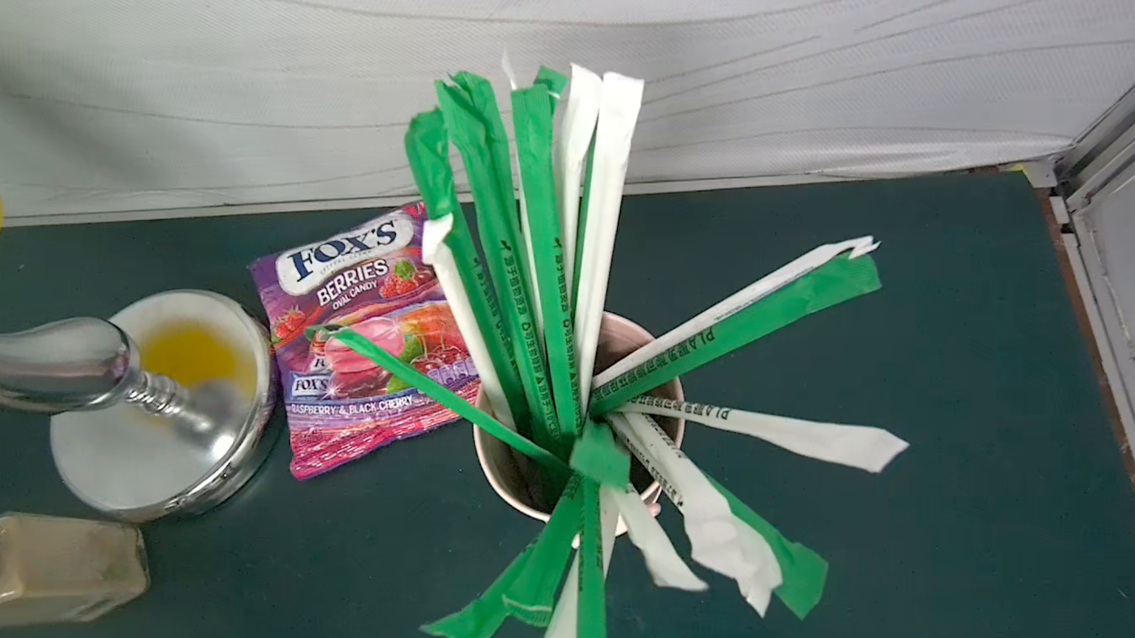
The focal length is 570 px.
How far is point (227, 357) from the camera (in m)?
0.377
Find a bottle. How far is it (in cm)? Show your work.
Position in the image: (13, 568)
Edges: (6, 514), (14, 624)
Size in pixels = sqrt((14 - 6)^2 + (624 - 514)^2) = 110 px
Real size ≈ 5.6 cm
Distance = focal length * real size / size in pixels = 570 * 5.6 / 110 = 29.0 cm
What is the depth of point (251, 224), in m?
0.436
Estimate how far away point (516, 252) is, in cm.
19.6
